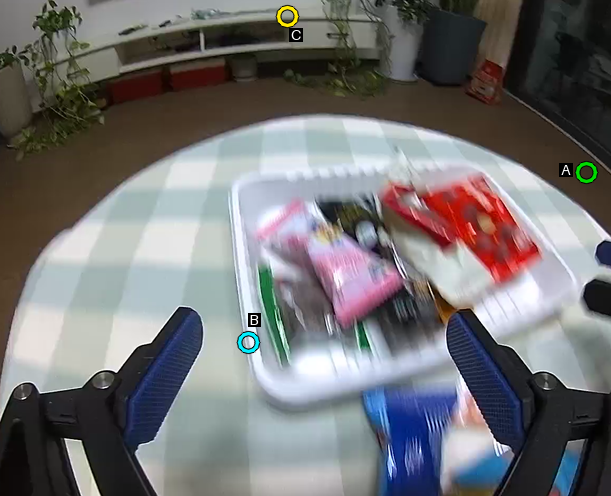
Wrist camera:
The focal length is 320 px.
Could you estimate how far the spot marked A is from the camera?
130.2 cm.
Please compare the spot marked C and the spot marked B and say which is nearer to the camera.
The spot marked B.
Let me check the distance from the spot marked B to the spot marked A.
203.1 cm.
